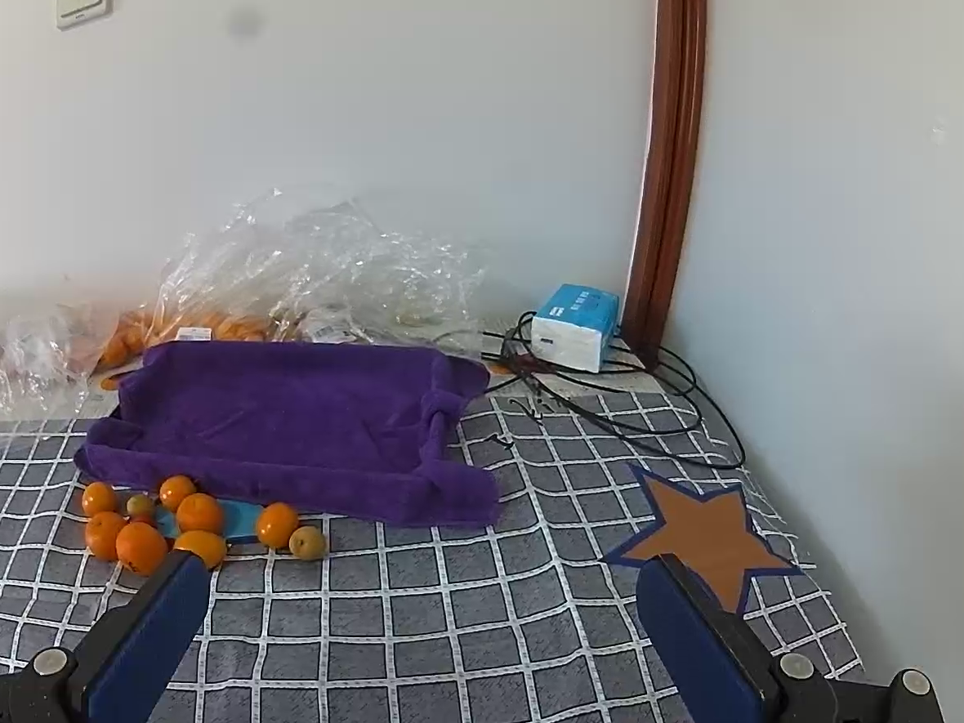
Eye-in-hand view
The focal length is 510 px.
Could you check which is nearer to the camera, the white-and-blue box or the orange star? the orange star
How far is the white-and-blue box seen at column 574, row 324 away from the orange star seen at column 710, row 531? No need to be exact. approx. 288 mm
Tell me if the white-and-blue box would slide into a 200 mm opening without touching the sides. yes
